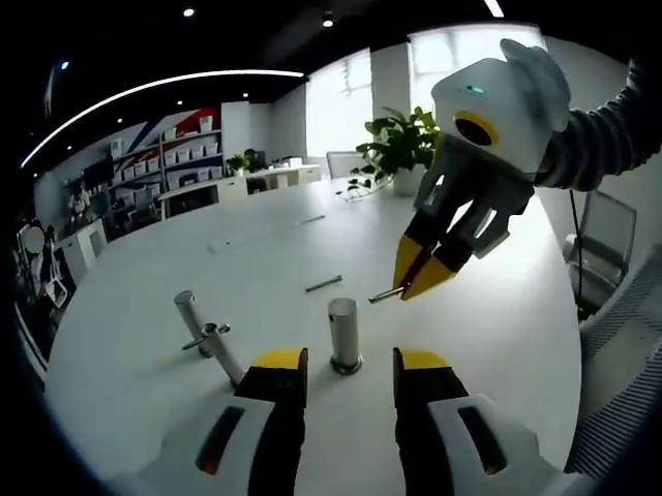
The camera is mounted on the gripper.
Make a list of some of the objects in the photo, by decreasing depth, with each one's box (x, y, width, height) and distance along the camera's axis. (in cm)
- green potted plant: [225, 154, 25, 22], 268.1 cm
- white desk: [158, 165, 163, 55], 238.5 cm
- gray mesh chair: [327, 151, 41, 28], 162.8 cm
- green potted plant: [349, 106, 92, 90], 69.9 cm
- metal cylinder: [328, 298, 35, 77], 15.3 cm
- metal cylinder: [174, 290, 38, 68], 14.1 cm
- metal cylinder: [203, 323, 41, 65], 11.7 cm

